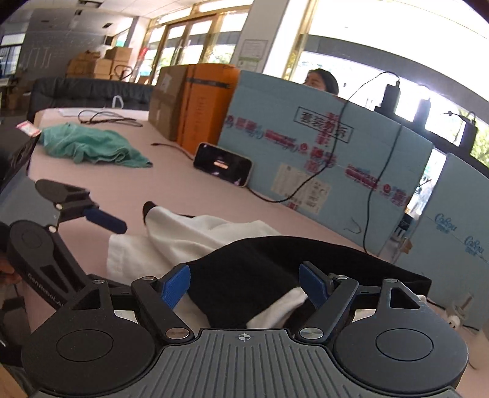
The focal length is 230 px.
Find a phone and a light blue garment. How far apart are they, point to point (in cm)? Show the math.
Phone: pixel (229, 166), depth ≈ 54.7 cm
Light blue garment: pixel (79, 143), depth ≈ 39.1 cm
Difference in the image plane ≈ 33.4 cm
Depth difference = 54.7 − 39.1 = 15.6 cm
Total distance = √(difference in the image plane² + depth difference²) = √(33.4² + 15.6²) = 36.9 cm
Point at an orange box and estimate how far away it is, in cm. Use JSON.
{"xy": [211, 83], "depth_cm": 55.1}
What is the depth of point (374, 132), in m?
0.39
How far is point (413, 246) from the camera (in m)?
0.38
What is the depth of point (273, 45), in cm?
174.7
